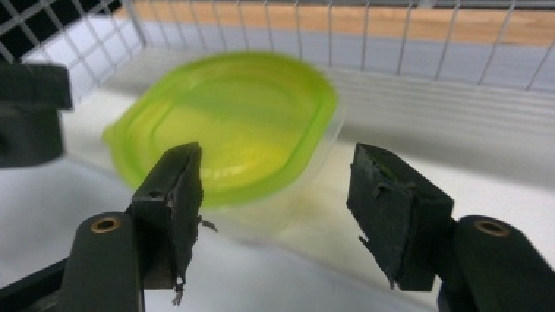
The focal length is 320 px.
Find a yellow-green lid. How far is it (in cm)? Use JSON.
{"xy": [248, 103], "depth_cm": 16.9}
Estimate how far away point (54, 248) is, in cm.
21.5
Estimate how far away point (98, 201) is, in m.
0.235
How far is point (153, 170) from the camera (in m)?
0.083
